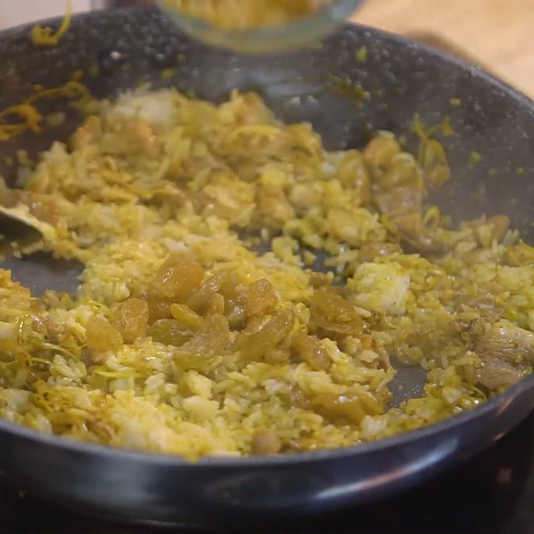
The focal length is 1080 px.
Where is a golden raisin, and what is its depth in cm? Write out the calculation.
Location: (346, 406)
Endpoints: (312, 404), (382, 407)
Size in pixels = sqrt((382 - 312)**2 + (407 - 404)**2) = 70 px
Physical size ~ 2.3 cm
Depth = focal length * physical size / size in pixels = 1080 * 2.3 / 70 = 35.5 cm
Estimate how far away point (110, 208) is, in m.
0.440
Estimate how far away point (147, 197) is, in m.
0.446
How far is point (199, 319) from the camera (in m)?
0.377
